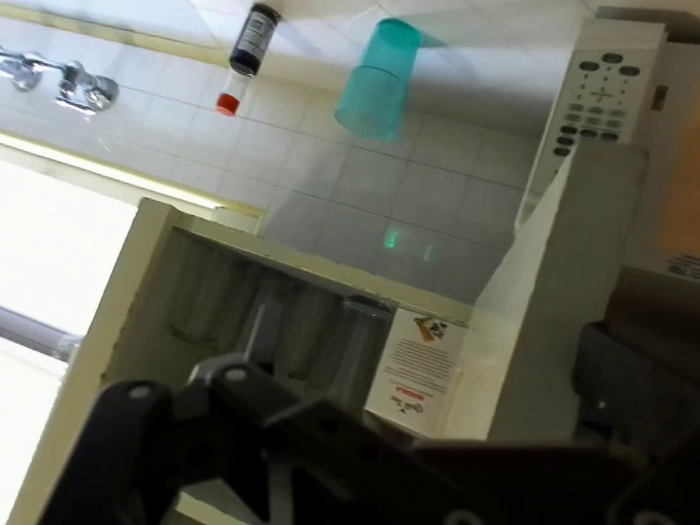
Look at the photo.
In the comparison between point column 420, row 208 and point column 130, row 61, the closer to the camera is point column 420, row 208.
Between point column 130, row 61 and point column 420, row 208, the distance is 66.8 cm.
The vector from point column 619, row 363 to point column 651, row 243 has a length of 44.1 cm.
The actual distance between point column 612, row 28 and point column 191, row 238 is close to 53.5 cm.
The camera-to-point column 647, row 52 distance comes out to 53.4 cm.
